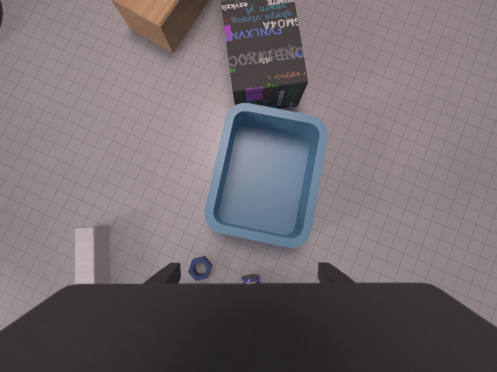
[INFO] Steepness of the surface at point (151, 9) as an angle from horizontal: 0°
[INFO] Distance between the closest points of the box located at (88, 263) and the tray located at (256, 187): 9 centimeters
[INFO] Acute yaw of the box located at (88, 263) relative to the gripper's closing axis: 86°
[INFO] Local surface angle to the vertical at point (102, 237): 0°
